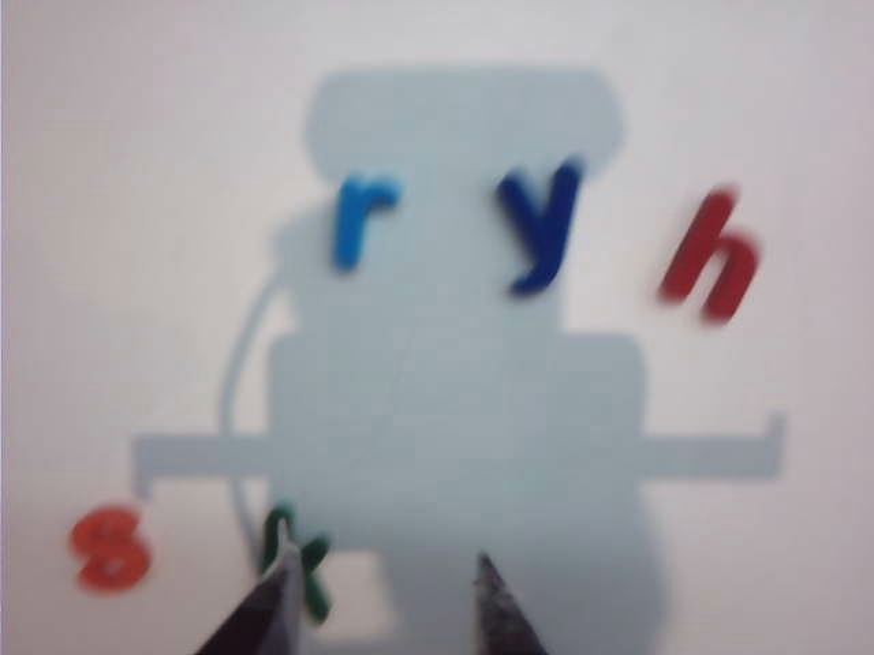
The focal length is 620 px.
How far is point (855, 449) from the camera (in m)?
0.18
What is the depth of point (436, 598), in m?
0.19
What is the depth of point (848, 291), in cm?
17.7
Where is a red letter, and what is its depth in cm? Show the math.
Pixel: (702, 242)
Opposite edges: (684, 238), (753, 272)
Size in pixels = sqrt((753 - 684)^2 + (272 - 238)^2) = 77 px
Physical size: about 2.1 cm
Depth = focal length * physical size / size in pixels = 620 * 2.1 / 77 = 16.9 cm
